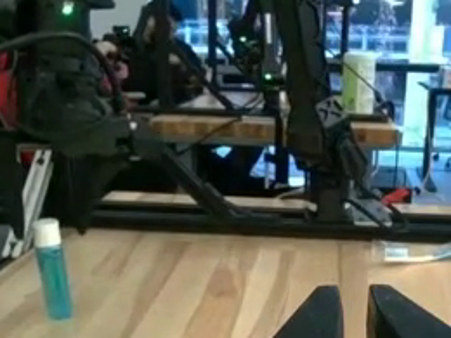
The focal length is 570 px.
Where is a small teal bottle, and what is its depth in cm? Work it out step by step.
Pixel: (47, 231)
Endpoints: (44, 218), (61, 319)
Span in pixels = √((61 - 44)² + (319 - 218)²) = 102 px
Physical span ≈ 9.4 cm
Distance from the camera = focal length × physical span / span in pixels = 570 × 9.4 / 102 = 52.5 cm
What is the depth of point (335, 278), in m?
0.628
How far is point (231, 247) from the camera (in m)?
0.706
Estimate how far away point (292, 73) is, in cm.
67.1
